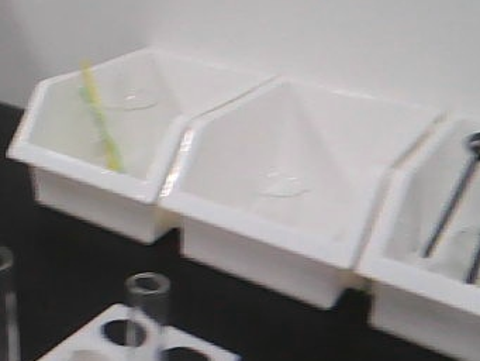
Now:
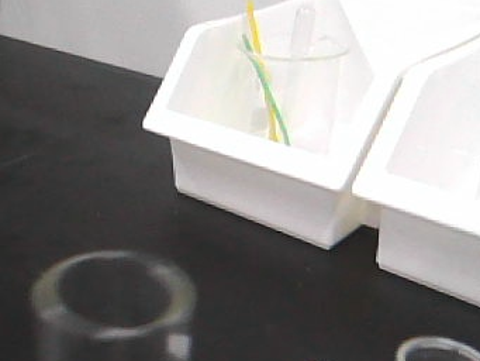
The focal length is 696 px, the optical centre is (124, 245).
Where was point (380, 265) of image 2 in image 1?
[182, 255]
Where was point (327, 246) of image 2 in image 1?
[148, 242]
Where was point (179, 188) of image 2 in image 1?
[39, 201]
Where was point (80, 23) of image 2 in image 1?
out of view
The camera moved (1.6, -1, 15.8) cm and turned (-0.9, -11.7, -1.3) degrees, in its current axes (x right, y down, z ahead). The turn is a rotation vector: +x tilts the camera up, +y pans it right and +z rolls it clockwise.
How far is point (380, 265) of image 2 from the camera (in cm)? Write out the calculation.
Same point in image 1: (182, 255)
Lens distortion: small
With the camera's turn undone = (182, 255) rotated by (0.9, 11.7, 1.3) degrees = (330, 247)
Shift in x = 330 − 380 = -50 px
Pixels from centre = 330 − 124 = 206 px
Depth = (focal length × move right − pixels from centre × move ahead) ÷ shift = (696 × 1.6 − 206 × 15.8) ÷ (-50) = (1113.6 − 3254.8) ÷ (-50) = -2141.2 ÷ (-50) = 42.8 cm
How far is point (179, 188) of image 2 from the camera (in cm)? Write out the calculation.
Same point in image 1: (39, 201)
Lens distortion: small
With the camera's turn undone = (39, 201) rotated by (0.9, 11.7, 1.3) degrees = (183, 190)
Shift in x = 183 − 179 = 4 px, too small to triangulate
Depth ≈ 53.4 cm
